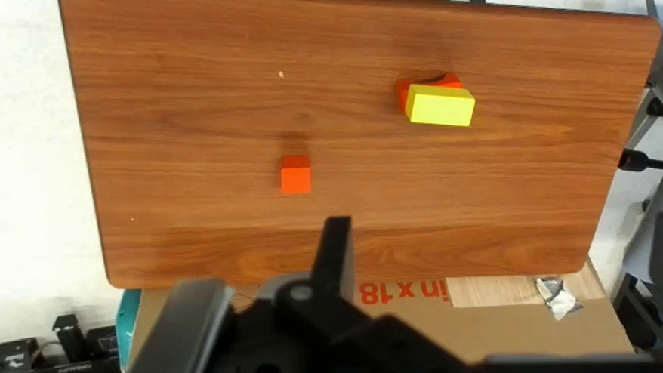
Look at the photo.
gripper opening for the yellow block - 4 cm
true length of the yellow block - 7 cm
